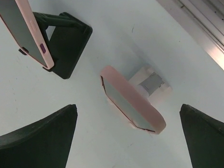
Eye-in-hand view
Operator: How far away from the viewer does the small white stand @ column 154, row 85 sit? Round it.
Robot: Around 32 centimetres.
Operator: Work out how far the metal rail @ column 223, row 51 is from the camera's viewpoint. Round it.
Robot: I'd say 29 centimetres.
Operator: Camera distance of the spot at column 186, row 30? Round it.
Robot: 29 centimetres, roughly.
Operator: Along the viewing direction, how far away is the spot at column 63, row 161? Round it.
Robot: Its depth is about 12 centimetres.
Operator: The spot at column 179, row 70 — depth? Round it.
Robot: It's roughly 30 centimetres from the lens.
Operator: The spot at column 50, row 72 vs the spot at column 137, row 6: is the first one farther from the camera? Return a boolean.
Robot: True
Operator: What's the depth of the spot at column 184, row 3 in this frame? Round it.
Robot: Close to 31 centimetres.
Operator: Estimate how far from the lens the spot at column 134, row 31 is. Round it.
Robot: Depth: 32 centimetres.
